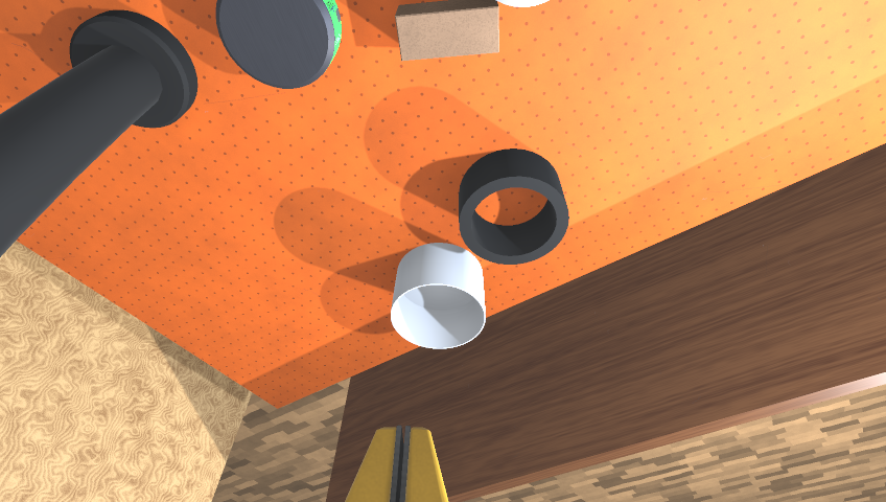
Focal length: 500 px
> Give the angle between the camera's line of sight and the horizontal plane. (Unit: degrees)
50
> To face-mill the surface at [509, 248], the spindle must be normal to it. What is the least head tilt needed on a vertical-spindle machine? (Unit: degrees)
90
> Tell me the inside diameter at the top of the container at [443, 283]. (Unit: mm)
94
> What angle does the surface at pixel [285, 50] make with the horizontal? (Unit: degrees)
0
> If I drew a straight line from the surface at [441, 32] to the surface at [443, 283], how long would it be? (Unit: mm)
221
